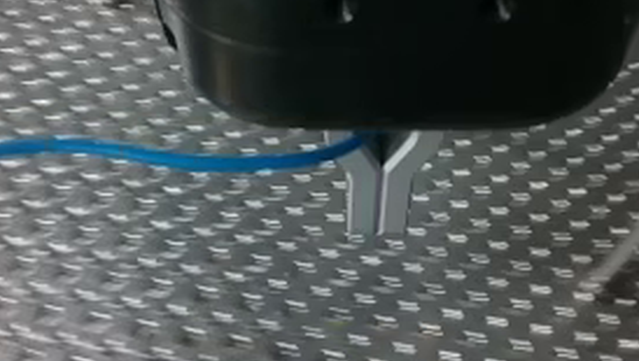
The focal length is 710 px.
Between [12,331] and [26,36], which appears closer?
[12,331]

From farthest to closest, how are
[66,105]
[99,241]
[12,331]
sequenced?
[66,105], [99,241], [12,331]

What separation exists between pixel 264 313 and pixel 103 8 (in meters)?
0.212

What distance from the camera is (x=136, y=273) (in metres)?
0.314

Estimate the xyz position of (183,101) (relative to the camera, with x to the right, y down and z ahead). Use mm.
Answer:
(-72, -42, 373)

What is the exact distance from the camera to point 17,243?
31.8cm

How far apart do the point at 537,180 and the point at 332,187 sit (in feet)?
0.347

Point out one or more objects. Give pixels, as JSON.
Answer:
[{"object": "blue cable", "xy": [87, 152]}]

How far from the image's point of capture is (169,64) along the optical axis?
0.388 metres

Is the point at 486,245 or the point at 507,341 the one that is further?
the point at 486,245

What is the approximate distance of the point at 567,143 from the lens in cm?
37.9

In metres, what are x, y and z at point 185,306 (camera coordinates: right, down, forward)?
(-0.058, 0.054, 0.307)

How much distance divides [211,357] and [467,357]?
10.9 cm

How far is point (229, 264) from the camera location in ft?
1.051

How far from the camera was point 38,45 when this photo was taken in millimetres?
389

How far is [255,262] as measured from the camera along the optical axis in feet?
1.065

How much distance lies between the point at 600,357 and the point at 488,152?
0.115 meters

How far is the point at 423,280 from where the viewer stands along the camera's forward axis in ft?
1.063
